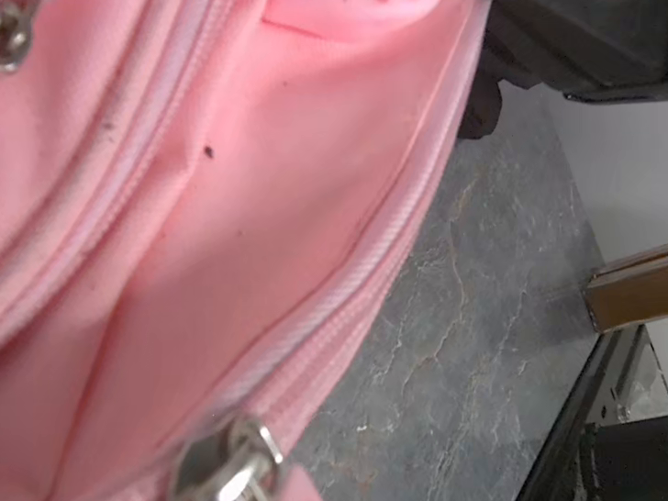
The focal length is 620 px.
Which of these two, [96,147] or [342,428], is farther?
[342,428]

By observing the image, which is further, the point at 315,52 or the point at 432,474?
the point at 432,474

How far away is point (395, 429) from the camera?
27.3cm

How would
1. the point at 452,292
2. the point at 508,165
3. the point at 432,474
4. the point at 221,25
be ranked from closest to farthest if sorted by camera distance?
the point at 221,25
the point at 432,474
the point at 452,292
the point at 508,165

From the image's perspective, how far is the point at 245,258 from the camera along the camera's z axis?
4.57 inches

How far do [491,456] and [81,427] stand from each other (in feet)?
0.885

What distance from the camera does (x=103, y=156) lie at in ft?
0.334

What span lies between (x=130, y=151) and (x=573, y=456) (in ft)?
1.195

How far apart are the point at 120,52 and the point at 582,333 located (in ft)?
1.520

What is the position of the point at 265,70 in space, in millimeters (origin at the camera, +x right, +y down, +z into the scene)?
(-14, -36, 133)

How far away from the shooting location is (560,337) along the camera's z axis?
17.72 inches

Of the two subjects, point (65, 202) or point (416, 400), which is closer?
point (65, 202)

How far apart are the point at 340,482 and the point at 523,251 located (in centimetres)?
25.9

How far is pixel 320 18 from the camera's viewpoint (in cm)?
13.2

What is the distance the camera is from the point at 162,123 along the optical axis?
11.1cm

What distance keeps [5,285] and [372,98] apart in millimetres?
75

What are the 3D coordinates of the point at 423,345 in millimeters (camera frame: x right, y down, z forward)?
(47, 45, 310)

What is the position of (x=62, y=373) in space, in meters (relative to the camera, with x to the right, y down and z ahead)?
(-0.043, 0.019, 0.105)

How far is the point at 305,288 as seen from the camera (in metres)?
0.106

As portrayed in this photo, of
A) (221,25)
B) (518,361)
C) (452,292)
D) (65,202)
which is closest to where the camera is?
(65,202)

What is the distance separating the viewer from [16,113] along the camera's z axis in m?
0.096

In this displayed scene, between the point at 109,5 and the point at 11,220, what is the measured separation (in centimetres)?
3.5

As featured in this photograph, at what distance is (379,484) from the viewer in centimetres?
25.6
